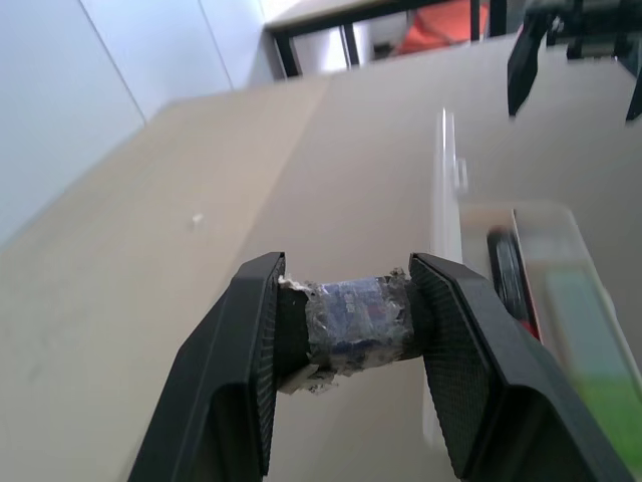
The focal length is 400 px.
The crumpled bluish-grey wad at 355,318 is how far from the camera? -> 8.6 centimeters
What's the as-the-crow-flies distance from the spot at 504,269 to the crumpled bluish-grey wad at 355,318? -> 21.5 centimeters
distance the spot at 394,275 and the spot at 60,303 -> 42.9 centimeters
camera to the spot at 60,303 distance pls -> 40.9 centimeters
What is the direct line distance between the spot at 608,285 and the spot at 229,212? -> 37.0 centimeters
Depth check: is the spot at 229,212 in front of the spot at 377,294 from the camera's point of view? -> no
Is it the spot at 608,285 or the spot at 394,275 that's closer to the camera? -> the spot at 394,275
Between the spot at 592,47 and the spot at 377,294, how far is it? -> 32.7 centimeters
